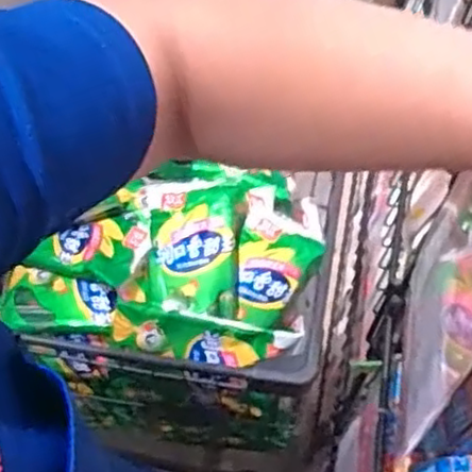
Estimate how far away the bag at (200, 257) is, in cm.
81.3
